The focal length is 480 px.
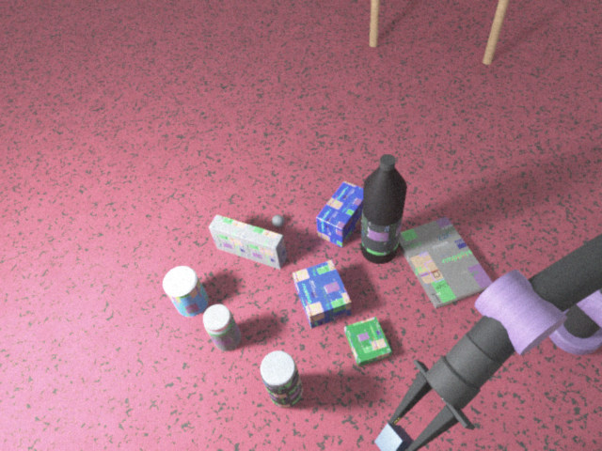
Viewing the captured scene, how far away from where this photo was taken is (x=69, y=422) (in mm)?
970

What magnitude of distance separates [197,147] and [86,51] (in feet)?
2.380

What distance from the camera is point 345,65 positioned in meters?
1.589

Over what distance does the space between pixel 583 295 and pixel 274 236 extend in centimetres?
63.0

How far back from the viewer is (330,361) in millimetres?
1002

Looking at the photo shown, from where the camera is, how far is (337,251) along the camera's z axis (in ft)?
3.809

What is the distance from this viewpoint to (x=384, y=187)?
929 mm

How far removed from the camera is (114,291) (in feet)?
3.752

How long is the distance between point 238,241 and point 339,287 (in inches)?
10.36

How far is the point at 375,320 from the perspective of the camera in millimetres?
1019

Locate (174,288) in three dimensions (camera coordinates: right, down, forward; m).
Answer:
(-0.268, 0.134, 1.008)

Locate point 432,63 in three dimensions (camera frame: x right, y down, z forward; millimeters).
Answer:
(430, -531, 1559)

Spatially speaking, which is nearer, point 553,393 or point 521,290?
point 521,290

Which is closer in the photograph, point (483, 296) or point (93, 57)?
point (483, 296)

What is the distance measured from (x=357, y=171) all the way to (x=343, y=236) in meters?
0.249

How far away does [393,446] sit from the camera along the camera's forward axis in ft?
2.321

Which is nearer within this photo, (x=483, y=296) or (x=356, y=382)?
(x=483, y=296)

